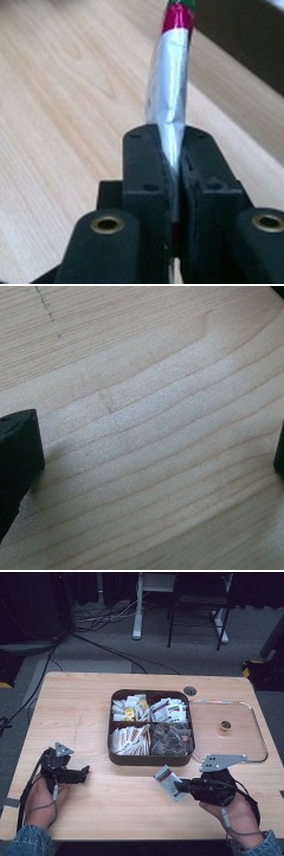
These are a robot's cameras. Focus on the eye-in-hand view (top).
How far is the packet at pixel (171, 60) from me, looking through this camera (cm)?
10.8
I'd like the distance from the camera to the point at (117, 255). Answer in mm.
63
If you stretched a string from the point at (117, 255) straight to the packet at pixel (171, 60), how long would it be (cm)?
6.1
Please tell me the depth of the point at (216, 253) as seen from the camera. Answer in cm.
7.9
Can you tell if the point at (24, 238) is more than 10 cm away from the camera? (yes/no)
yes
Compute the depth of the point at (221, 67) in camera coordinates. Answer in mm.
265
